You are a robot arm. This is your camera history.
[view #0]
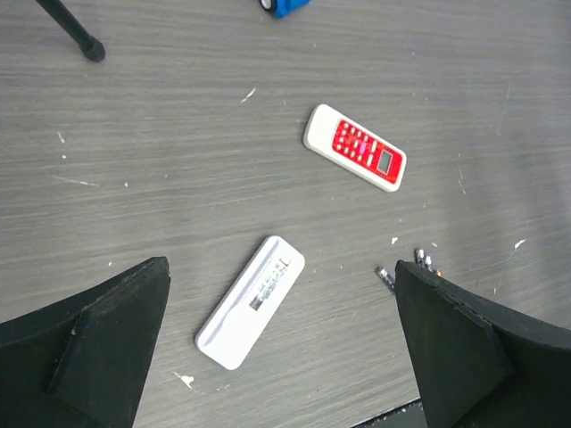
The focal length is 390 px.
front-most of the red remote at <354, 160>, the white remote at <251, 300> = white remote
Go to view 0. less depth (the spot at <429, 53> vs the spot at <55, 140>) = spot at <55, 140>
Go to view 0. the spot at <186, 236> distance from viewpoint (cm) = 37.2
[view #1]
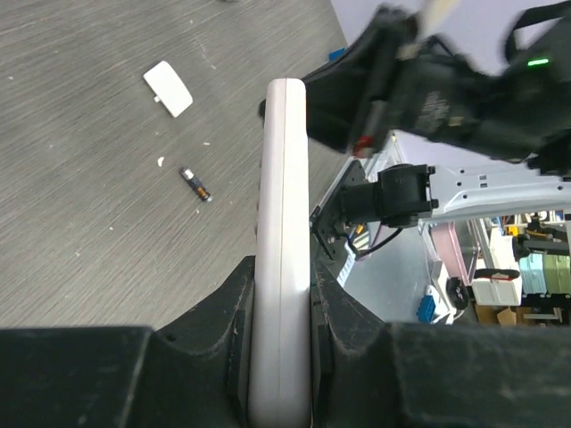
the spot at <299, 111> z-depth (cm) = 14.9
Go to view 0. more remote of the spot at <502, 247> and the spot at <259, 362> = spot at <502, 247>
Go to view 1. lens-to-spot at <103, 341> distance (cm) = 3.4
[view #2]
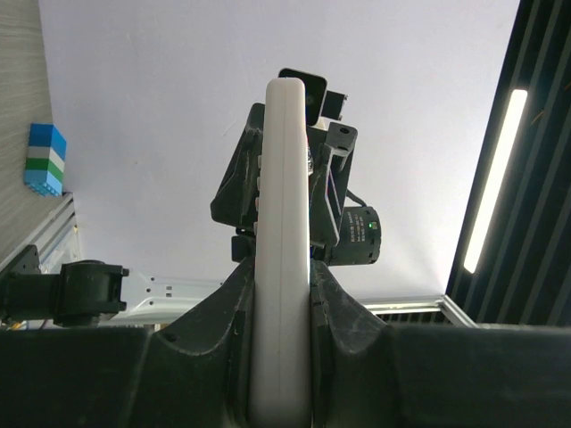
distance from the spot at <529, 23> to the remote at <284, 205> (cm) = 326.5
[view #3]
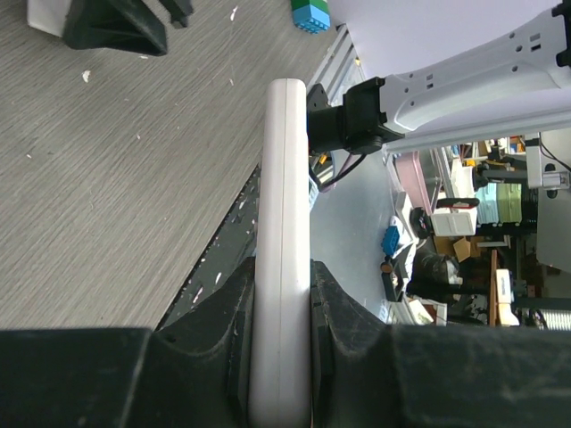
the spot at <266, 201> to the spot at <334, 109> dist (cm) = 45.7
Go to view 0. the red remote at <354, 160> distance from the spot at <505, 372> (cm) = 38.4
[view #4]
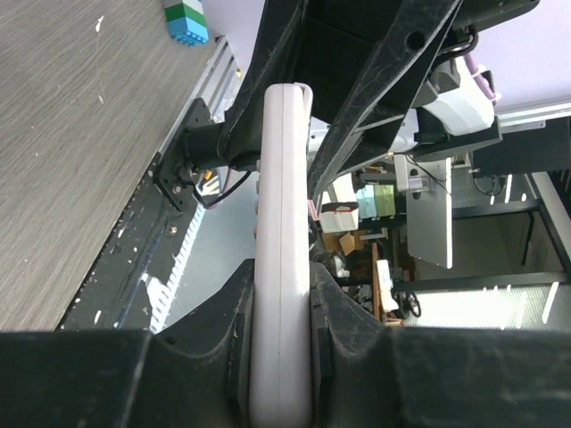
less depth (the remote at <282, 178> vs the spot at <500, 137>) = remote at <282, 178>
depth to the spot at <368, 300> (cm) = 336.2
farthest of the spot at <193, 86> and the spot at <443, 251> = spot at <443, 251>
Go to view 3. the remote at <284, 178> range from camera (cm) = 12.9
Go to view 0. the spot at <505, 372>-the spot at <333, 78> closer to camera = spot at <505, 372>
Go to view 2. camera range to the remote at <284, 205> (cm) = 12.3
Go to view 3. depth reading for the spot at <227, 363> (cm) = 7.8
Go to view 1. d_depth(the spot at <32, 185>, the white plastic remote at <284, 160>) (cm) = 14.9
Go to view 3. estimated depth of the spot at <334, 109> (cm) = 55.2
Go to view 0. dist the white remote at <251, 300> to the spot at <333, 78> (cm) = 28.2
